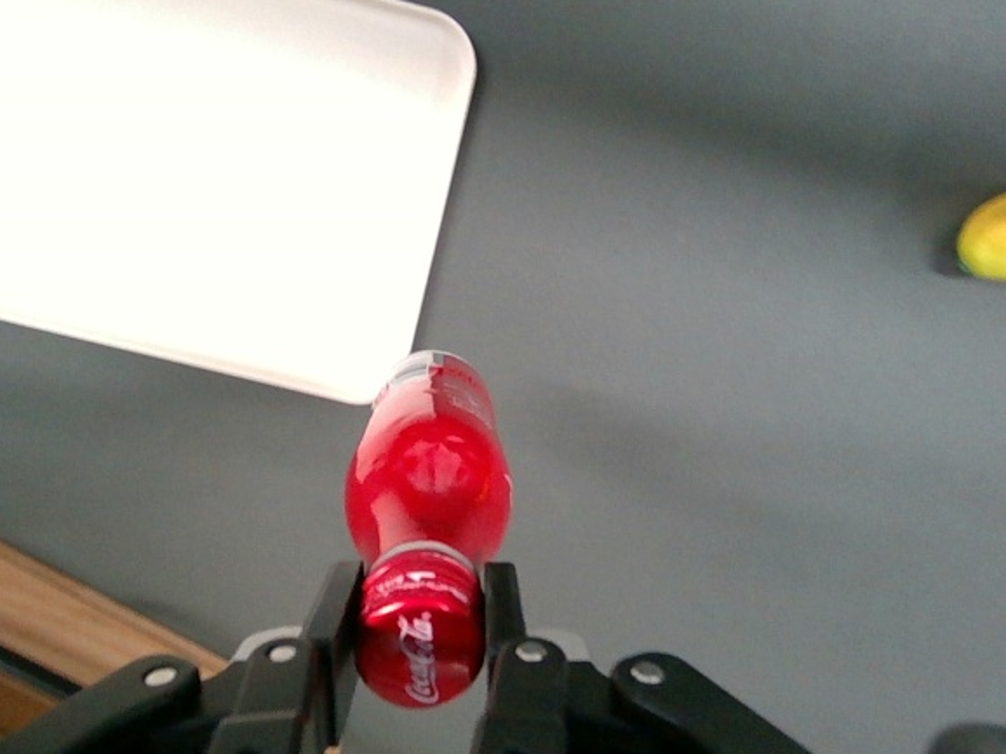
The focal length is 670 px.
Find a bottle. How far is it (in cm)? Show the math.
Position in the image: (427, 486)
Edges: (350, 528), (505, 528)
Size in the image = 505 − 350 = 155 px
True size ≈ 4.2 cm
Depth = focal length × true size / size in the image = 670 × 4.2 / 155 = 18.2 cm
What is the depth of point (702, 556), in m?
0.526
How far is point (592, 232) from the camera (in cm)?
47.0
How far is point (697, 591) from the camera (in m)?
0.533
